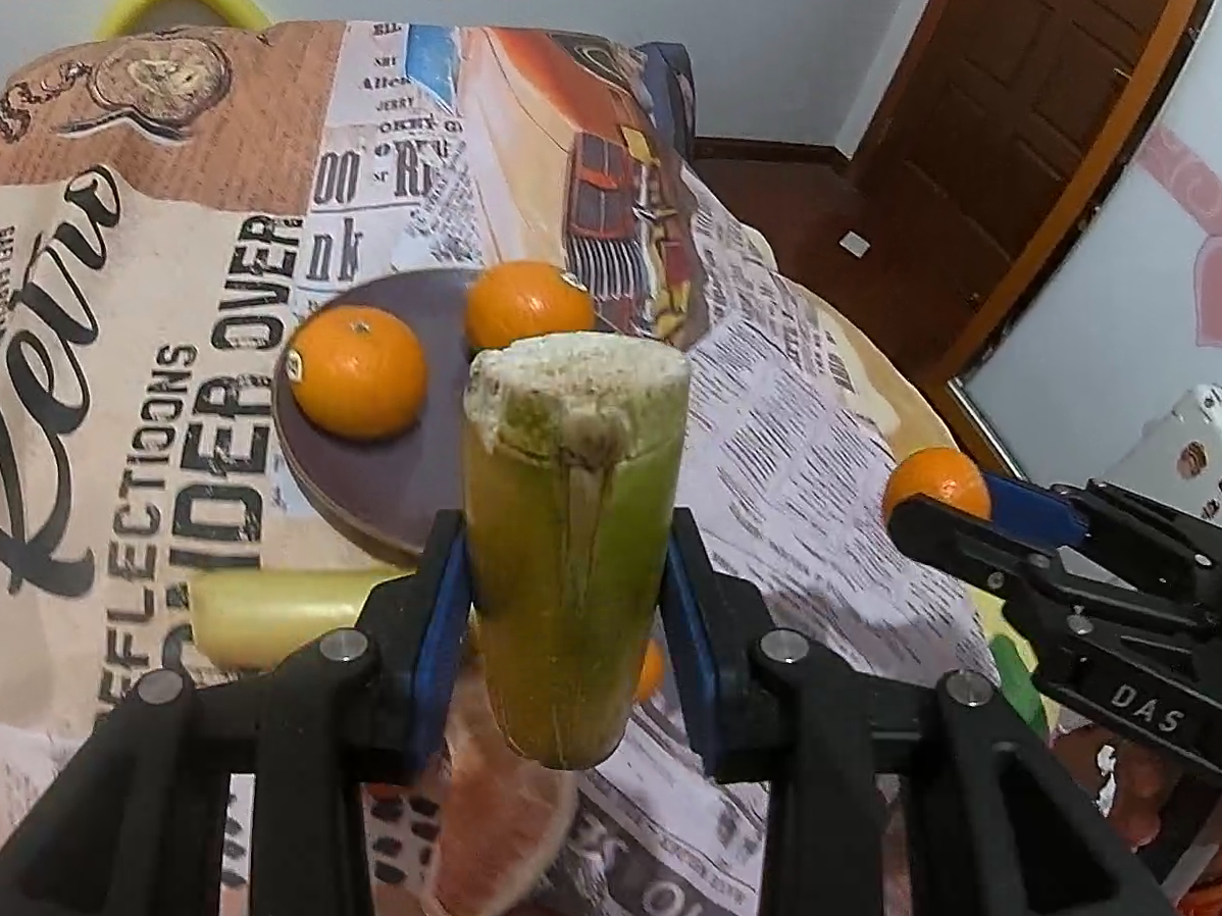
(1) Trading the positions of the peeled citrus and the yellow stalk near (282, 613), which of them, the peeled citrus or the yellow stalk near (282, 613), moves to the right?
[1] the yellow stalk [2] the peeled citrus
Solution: [1]
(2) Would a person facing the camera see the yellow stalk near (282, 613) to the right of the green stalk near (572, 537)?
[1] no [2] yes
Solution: [2]
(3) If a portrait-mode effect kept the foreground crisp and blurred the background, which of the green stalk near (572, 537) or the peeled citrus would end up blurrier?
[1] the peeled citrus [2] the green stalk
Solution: [1]
